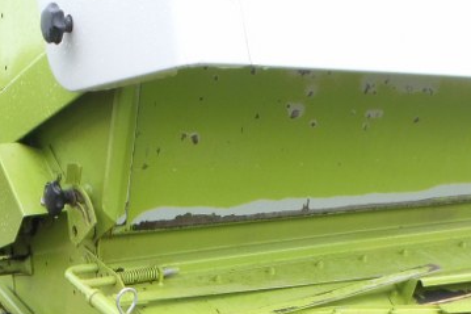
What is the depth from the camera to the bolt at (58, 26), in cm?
120.0
